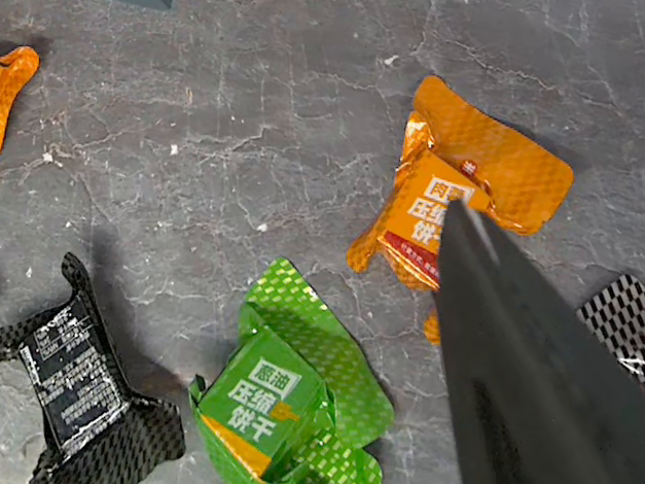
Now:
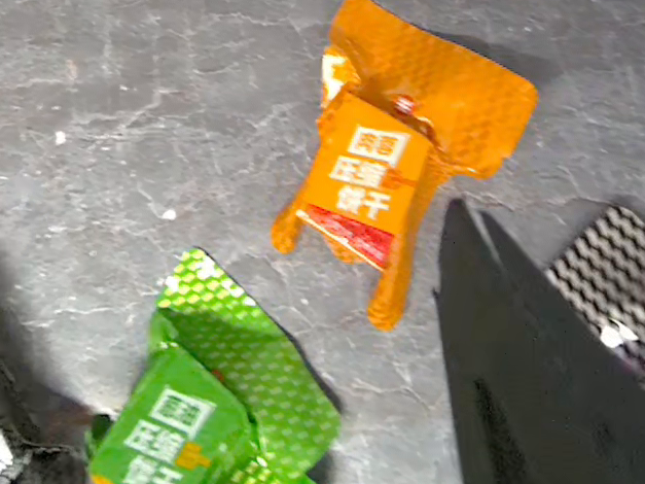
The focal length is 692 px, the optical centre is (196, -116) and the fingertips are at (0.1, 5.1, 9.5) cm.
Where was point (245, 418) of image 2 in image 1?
[324, 392]
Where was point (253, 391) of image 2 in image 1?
[329, 374]
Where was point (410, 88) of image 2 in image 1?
[474, 155]
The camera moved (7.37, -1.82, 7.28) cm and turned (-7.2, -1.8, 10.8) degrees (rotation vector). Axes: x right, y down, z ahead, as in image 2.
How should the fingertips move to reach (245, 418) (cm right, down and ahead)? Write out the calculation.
Match in image 1: (324, 392)
Lens distortion: small
With the camera's turn undone = (324, 392) rotated by (7.2, 1.8, -10.8) degrees = (415, 241)
Disparity in y = 241 - 418 = -177 px
Pixels from centre = 241 - (-116) = 357 px
Depth = (focal length · move down - pixels from centre · move ahead) / disparity = (692 · (-1.82) - 357 · 7.28) / (-177) = (-1259.44 - 2598.96) / (-177) = -3858.4 / (-177) = 21.8 cm
Right of the camera ≈ 1.5 cm
Down from the camera ≈ 15.7 cm
From the fingertips = (right, down, depth) - fingertips = (1.5, 15.7, 21.8) - (0.1, 5.1, 9.5) = (1.4, 10.6, 12.3) cm
If I closed now, would that point be between the fingertips? no
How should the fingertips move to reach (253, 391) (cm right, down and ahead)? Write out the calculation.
Match in image 1: (329, 374)
Lens distortion: small
With the camera's turn undone = (329, 374) rotated by (7.2, 1.8, -10.8) degrees = (417, 225)
Disparity in y = 225 - 391 = -166 px
Pixels from centre = 225 - (-116) = 341 px
Depth = (focal length · move down - pixels from centre · move ahead) / disparity = (692 · (-1.82) - 341 · 7.28) / (-166) = (-1259.44 - 2482.48) / (-166) = -3741.92 / (-166) = 22.5 cm
Right of the camera ≈ 1.9 cm
Down from the camera ≈ 15.4 cm
From the fingertips = (right, down, depth) - fingertips = (1.9, 15.4, 22.5) - (0.1, 5.1, 9.5) = (1.8, 10.3, 13.0) cm
If I closed now, would that point be between the fingertips? no
